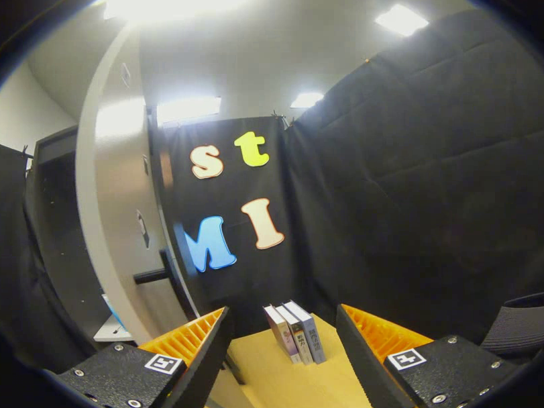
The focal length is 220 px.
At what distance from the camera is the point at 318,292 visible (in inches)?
45.33

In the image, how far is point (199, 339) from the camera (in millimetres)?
95

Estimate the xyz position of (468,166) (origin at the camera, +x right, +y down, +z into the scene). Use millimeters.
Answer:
(561, -140, 435)

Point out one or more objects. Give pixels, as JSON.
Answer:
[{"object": "light shelf", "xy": [113, 332]}, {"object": "light wooden table", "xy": [308, 402]}, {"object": "dark handle", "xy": [152, 276]}, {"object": "pale grey cabinet door", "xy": [117, 222]}]

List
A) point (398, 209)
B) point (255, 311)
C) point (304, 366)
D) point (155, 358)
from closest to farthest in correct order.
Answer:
point (155, 358) → point (304, 366) → point (398, 209) → point (255, 311)

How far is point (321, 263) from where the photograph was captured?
1162 mm

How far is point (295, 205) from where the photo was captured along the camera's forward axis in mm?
1311

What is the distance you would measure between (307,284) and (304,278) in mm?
53

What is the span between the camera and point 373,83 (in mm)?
715

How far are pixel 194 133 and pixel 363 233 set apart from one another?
123.3 cm

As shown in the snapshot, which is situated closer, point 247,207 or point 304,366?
point 304,366

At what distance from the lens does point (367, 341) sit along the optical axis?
0.271ft

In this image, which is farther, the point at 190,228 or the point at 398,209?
the point at 190,228

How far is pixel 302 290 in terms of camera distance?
3.858ft

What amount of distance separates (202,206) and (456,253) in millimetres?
1213

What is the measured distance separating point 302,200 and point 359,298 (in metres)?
0.71

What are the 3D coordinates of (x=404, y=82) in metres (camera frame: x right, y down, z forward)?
(0.470, -0.525, 0.578)

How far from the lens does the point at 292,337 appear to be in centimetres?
48.3
